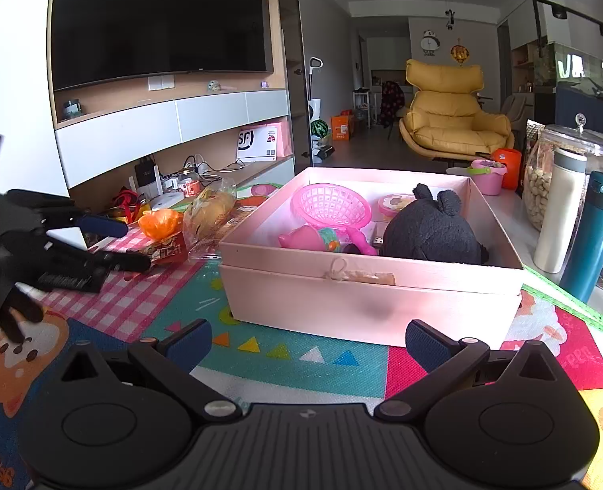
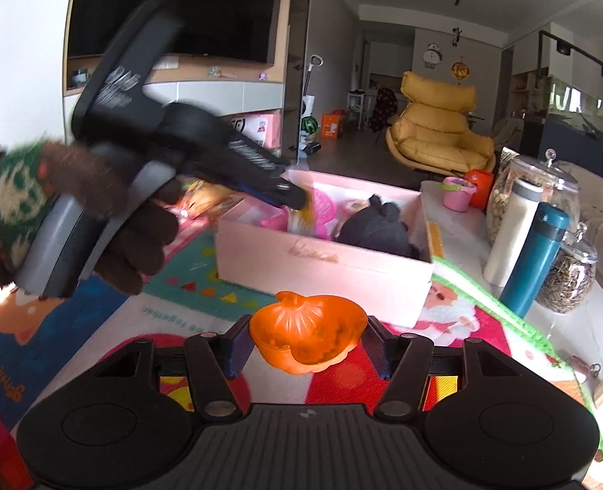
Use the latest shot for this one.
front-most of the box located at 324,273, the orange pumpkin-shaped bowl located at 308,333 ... The orange pumpkin-shaped bowl.
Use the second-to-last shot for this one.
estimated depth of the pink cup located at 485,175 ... 0.727 metres.
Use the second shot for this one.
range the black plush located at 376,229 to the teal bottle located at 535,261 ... 0.317 metres.
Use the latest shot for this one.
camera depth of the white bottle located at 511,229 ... 0.468 metres.
